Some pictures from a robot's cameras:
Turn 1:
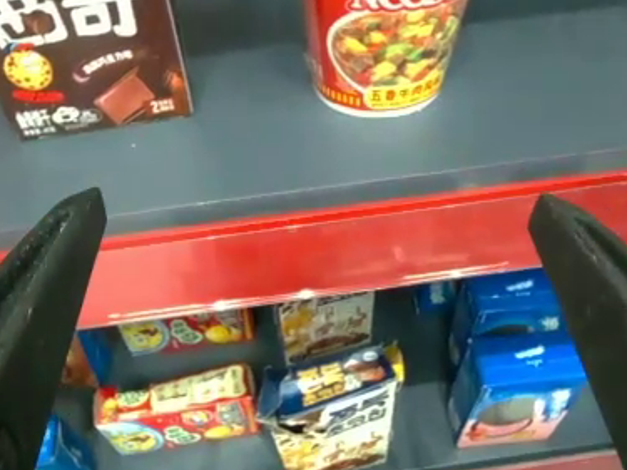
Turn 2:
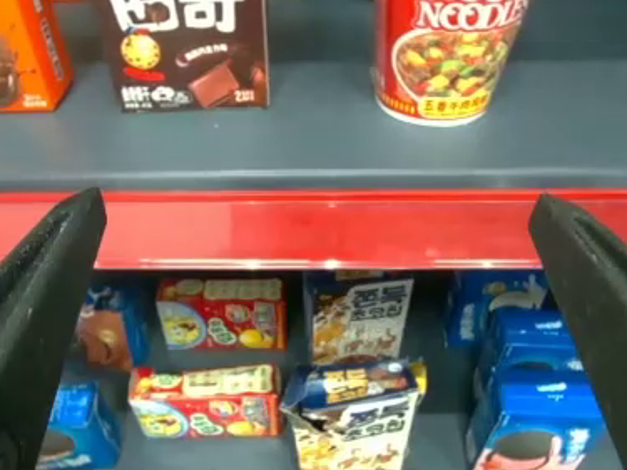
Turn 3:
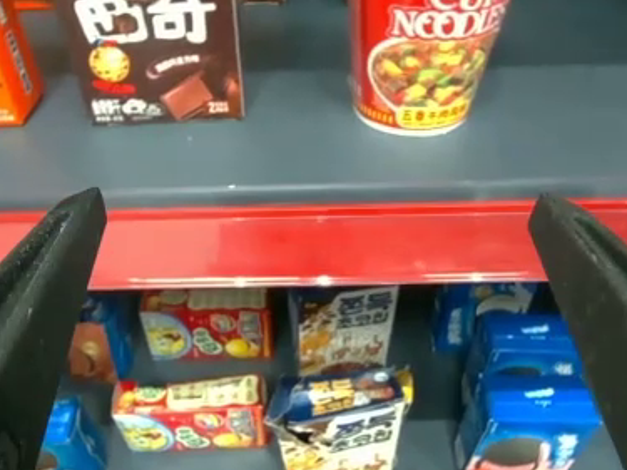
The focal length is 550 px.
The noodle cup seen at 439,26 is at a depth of twenty-five centimetres.
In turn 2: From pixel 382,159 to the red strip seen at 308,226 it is five centimetres.
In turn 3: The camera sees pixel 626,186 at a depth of twenty-eight centimetres.
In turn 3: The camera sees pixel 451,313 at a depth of sixty-six centimetres.
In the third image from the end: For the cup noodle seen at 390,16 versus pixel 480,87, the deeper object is pixel 480,87.
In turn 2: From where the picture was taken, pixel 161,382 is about fifty-six centimetres away.
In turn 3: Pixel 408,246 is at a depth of twenty-seven centimetres.
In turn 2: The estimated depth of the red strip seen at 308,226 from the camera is twenty-seven centimetres.
